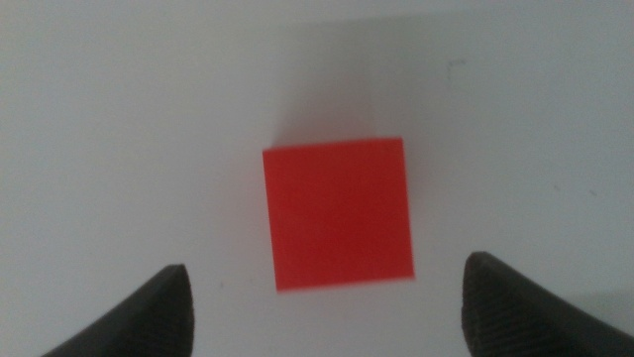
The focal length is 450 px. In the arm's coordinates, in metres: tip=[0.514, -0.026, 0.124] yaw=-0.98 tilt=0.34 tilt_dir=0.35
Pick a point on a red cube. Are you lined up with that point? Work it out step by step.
Red cube: pixel (335, 181)
Spot straight below the gripper: (319, 263)
Gap right in the image ~ 0.006 m
Gap up in the image ~ 0.029 m
Image right, in the arm's axes = (cos(yaw), sin(yaw)) = (cos(-0.98), sin(-0.98)) = (0.557, -0.830)
Image up, in the arm's axes = (-sin(yaw), cos(yaw)) = (0.830, 0.557)
Move = gap right * image right + gap up * image up = 0.006 * (0.557, -0.830) + 0.029 * (0.830, 0.557) = (0.027, 0.011) m
Goal = tip + move = (0.514, -0.026) + (0.027, 0.011) = (0.541, -0.015) m
Length of the move = sqrt(0.027**2 + 0.011**2) = 0.029 m
Lined up (within 0.02 m)? 0.029 >= 0.02, so no
